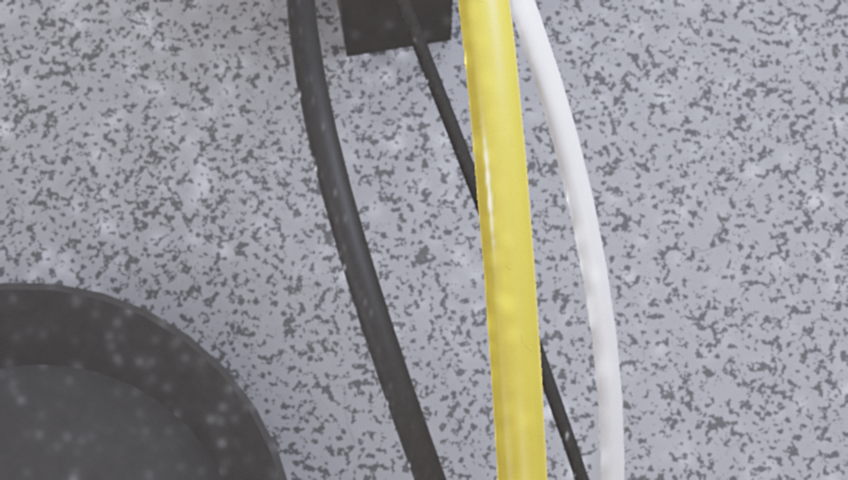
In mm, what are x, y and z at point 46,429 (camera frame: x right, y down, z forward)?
(-166, 84, 735)

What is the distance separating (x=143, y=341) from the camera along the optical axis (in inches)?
28.28

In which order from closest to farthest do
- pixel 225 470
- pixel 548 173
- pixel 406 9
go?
pixel 406 9 → pixel 225 470 → pixel 548 173

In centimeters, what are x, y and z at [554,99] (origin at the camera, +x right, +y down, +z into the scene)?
(4.0, -4.3, 51.4)

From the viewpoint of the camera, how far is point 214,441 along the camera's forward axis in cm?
72.5

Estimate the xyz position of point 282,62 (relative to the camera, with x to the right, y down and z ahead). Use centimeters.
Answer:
(-6.7, -8.4, 78.9)

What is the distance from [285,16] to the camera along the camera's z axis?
2.612ft

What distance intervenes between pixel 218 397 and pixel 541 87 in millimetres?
258

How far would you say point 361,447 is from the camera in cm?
73.7

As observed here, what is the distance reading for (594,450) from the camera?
73.7cm

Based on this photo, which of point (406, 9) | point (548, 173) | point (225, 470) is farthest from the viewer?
point (548, 173)

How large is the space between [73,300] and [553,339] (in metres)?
0.212

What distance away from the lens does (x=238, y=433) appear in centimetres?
70.8

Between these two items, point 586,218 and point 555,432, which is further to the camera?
point 555,432

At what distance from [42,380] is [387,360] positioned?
0.309m

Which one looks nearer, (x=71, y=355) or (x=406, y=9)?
(x=406, y=9)

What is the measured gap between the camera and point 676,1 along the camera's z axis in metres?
0.798

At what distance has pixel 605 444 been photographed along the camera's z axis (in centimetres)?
56.4

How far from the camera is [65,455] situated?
0.732 m

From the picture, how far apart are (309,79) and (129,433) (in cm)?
28.7

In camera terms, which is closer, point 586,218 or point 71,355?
point 586,218

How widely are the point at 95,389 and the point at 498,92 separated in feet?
1.180

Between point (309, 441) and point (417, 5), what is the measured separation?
20.0 cm
